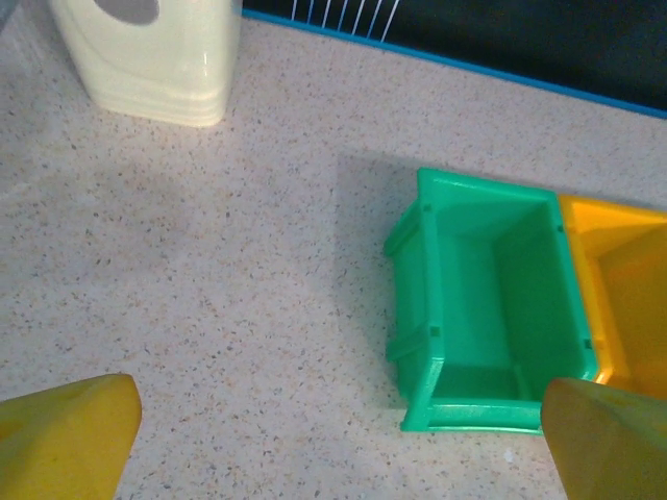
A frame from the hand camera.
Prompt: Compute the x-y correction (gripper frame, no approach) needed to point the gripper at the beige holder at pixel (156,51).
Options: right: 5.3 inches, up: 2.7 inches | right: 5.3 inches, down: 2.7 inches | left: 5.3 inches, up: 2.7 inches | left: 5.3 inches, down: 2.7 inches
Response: left: 5.3 inches, up: 2.7 inches

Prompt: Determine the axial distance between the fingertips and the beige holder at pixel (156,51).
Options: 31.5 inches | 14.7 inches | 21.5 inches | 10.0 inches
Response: 10.0 inches

